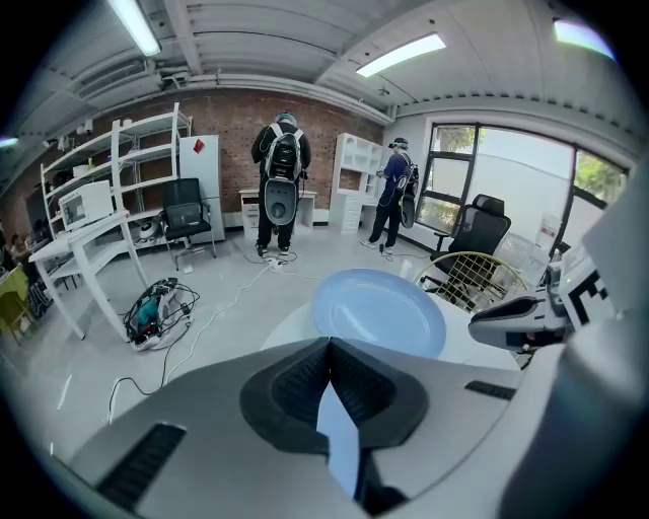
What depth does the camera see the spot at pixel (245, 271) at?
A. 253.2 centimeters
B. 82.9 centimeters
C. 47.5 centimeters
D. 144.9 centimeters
D
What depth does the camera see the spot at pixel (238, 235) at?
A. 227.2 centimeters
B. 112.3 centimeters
A
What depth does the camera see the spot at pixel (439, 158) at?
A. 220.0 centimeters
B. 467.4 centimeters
A
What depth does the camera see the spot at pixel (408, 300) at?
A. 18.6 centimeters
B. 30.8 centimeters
B
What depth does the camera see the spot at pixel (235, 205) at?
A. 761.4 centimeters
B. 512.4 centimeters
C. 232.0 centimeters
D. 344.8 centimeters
C
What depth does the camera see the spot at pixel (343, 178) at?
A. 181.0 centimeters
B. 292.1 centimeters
B
